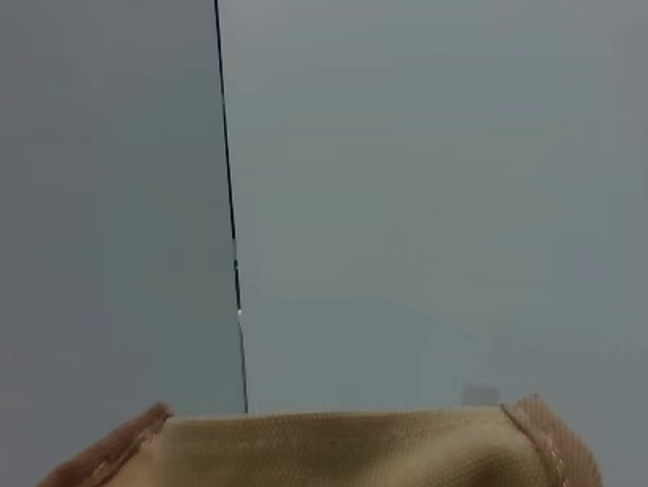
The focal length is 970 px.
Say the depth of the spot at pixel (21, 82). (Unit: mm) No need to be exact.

631mm

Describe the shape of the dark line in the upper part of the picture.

It is thin, nearly straight and close to vertical, with a slight tilt.

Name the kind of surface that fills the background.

A plain grey panelled surface

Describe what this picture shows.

A smooth grey surface split by a thin dark seam fills most of the view, with a tan, fabric-like object with brownish stitched edges along the bottom.

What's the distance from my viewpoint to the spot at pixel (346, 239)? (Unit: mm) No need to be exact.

827mm

